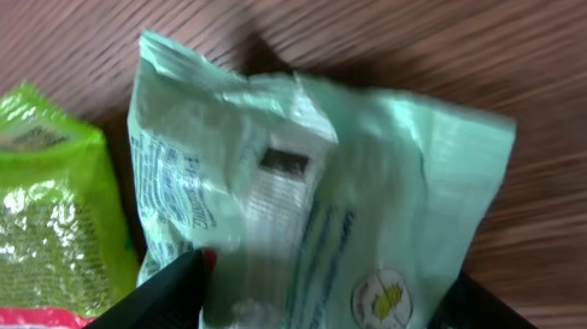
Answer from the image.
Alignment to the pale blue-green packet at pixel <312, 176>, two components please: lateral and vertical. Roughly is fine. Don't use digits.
right zero centimetres, then up three centimetres
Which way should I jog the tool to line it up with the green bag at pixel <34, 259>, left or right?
left
